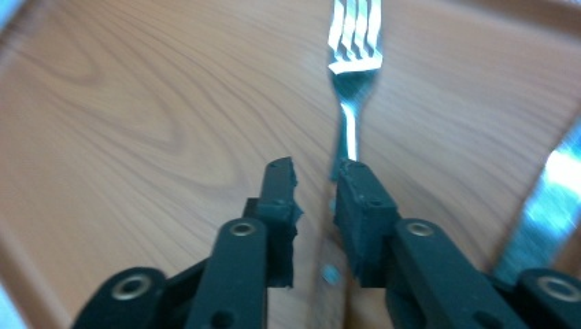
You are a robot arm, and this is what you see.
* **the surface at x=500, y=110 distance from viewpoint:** 127mm.
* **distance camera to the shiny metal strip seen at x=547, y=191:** 112mm.
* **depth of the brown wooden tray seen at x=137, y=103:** 185mm.
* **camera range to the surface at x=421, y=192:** 127mm.
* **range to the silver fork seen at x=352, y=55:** 153mm.
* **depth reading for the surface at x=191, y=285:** 60mm.
